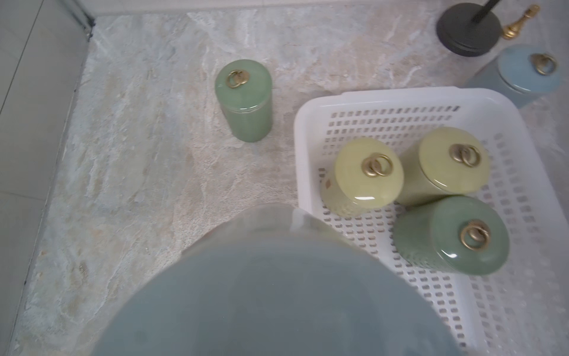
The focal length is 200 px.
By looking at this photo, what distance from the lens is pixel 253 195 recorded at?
315mm

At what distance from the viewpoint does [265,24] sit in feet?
1.327

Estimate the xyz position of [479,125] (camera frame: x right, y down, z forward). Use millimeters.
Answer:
(252, -69, 249)

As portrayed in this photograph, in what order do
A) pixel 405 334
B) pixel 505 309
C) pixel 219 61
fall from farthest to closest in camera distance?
pixel 219 61
pixel 505 309
pixel 405 334

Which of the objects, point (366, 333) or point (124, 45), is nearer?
point (366, 333)

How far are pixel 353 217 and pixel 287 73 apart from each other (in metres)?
0.270

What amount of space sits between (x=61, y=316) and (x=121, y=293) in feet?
0.275

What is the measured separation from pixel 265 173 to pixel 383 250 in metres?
0.207

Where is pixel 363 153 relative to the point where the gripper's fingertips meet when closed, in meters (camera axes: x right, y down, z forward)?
(0.098, -0.083, 0.133)

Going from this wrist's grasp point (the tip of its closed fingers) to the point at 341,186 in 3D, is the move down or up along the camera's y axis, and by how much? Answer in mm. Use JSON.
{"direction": "up", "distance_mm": 48}

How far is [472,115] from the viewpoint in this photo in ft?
0.819

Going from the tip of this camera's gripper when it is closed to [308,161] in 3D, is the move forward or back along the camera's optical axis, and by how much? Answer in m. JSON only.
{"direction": "forward", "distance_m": 0.128}

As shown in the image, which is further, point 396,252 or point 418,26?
point 418,26

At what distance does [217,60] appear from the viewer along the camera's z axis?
1.261 ft

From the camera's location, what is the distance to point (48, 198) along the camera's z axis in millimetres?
320

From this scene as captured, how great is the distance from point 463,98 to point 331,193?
193 millimetres

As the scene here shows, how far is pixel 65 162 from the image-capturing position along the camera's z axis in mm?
335

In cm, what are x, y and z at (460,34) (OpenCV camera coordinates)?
(34.2, -26.3, 37.3)

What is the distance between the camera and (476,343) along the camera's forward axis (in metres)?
0.262

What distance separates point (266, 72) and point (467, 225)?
28.6 centimetres

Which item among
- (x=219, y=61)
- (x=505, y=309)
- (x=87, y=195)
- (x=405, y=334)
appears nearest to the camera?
(x=405, y=334)

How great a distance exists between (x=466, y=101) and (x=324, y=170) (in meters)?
0.191

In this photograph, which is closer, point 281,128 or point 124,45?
point 281,128

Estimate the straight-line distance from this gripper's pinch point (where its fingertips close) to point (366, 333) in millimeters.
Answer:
44

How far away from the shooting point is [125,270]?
290 mm

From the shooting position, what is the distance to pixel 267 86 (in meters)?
0.265

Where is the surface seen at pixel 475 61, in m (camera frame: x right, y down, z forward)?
(0.372, -0.216, 0.374)
